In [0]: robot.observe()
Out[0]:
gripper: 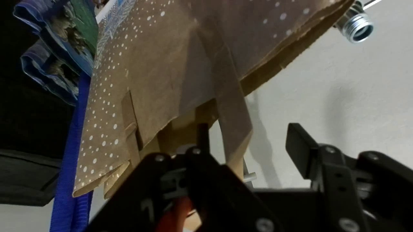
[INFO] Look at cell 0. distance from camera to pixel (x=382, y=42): 19.5 inches
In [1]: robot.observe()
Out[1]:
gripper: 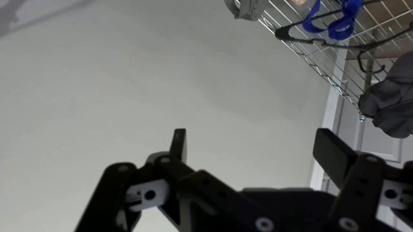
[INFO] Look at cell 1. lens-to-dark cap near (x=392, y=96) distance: 26.1 inches
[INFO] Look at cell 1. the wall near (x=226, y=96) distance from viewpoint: 34.6 inches
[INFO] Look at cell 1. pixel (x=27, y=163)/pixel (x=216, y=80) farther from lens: pixel (x=216, y=80)
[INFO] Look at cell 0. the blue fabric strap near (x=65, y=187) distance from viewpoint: 13.3 inches
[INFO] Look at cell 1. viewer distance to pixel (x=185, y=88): 32.5 inches
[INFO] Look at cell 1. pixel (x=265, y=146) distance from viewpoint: 35.0 inches
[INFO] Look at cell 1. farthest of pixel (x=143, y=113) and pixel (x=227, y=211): pixel (x=143, y=113)
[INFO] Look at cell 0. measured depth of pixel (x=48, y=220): 49.7 inches
